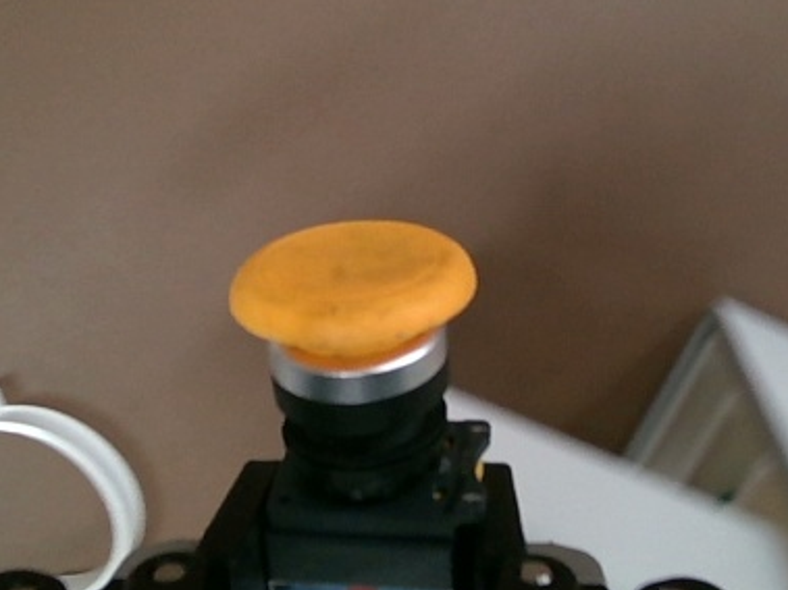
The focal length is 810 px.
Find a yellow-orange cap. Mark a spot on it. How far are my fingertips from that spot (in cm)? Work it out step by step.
Where the fingertips would meet: at (380, 512), depth ~ 16.4 cm
Yellow-orange cap: at (356, 289), depth ~ 12.2 cm
Ahead = object depth - fingertip depth = 12.2 - 16.4 = -4.2 cm
Right of the fingertips ~ -0.1 cm
Down from the fingertips ~ -4.9 cm
Total distance = sqrt(ahead**2 + right**2 + down**2) = sqrt((-4.2)**2 + (-0.1)**2 + (-4.9)**2) = 6.5 cm
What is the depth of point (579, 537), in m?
0.27
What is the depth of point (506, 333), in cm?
51.0
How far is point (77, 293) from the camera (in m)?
0.55
